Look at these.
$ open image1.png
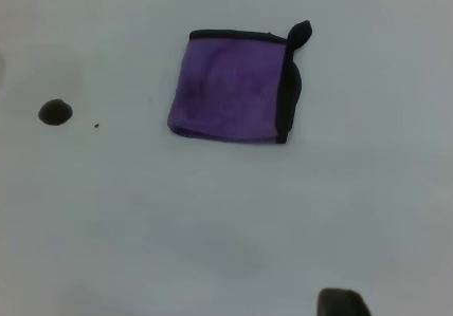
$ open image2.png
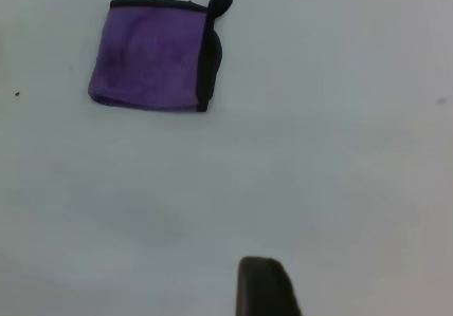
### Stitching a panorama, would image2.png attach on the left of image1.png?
no

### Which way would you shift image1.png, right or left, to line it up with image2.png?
left

